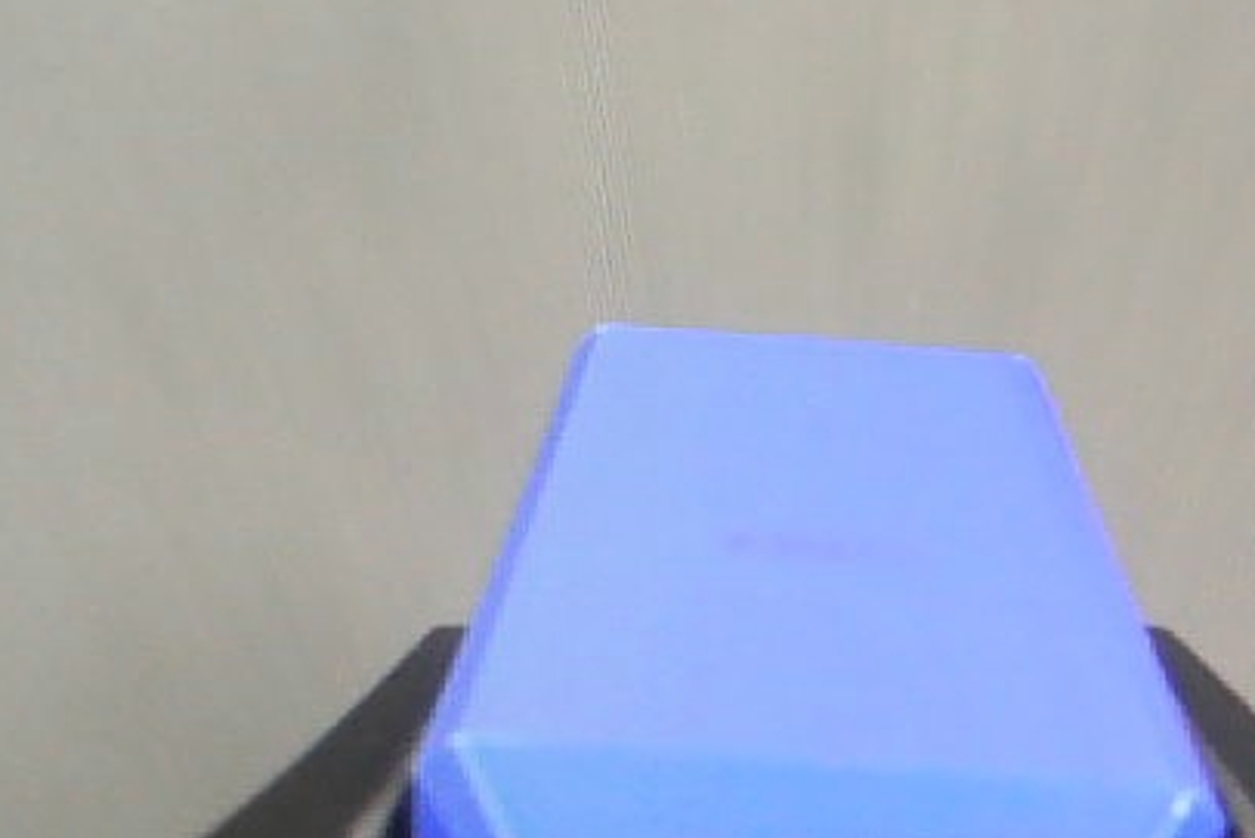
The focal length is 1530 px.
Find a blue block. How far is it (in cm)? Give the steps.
Location: (817, 808)
Endpoints: (428, 739), (1188, 739)
Size in the image = 1188 − 428 = 760 px
Real size ≈ 4.6 cm
Distance from the camera = focal length × real size ÷ size in the image = 1530 × 4.6 ÷ 760 = 9.3 cm
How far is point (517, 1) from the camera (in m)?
0.364
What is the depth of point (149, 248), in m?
0.348
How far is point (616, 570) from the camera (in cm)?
11.0
